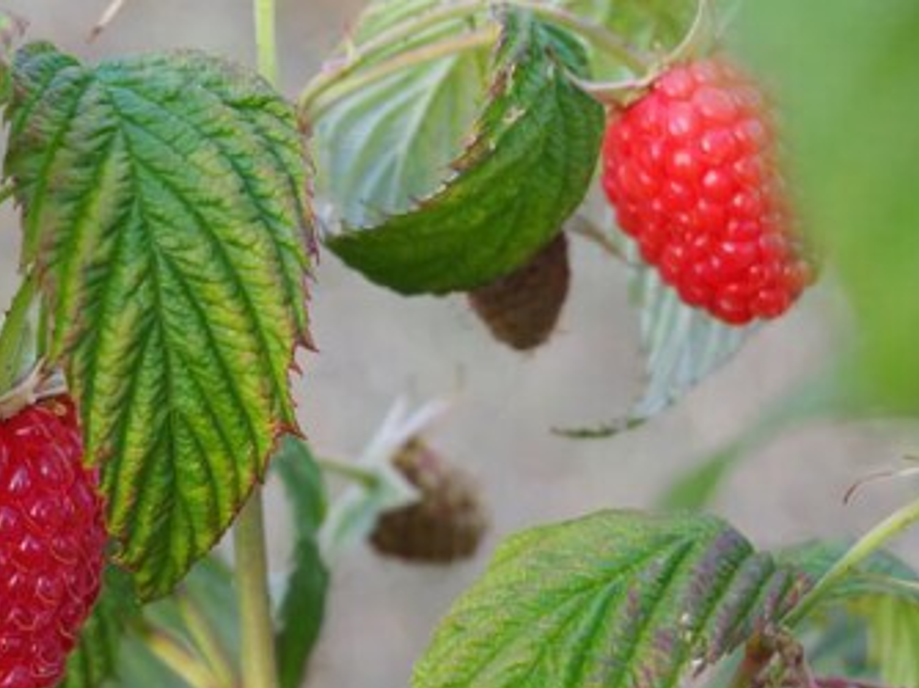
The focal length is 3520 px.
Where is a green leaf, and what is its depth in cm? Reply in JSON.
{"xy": [166, 282], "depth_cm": 26.0}
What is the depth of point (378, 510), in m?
0.376
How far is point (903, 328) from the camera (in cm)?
16.1
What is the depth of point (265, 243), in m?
0.261
